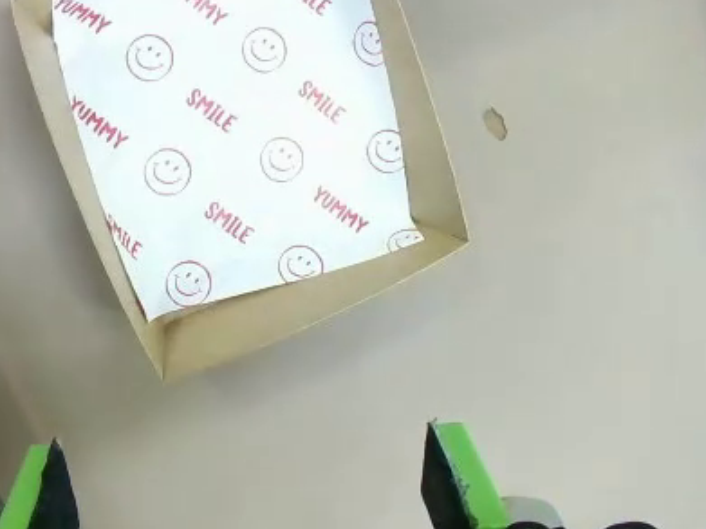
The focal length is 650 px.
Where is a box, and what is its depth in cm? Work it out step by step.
Location: (188, 343)
Endpoints: (72, 193), (419, 63)
Apparent span = sqrt((419 - 72)**2 + (193 - 63)**2) = 371 px
Actual span ~ 13.8 cm
Distance = focal length * actual span / apparent span = 650 * 13.8 / 371 = 24.2 cm
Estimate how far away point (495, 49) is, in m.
0.281
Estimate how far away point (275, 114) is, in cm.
25.1
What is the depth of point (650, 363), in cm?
33.4
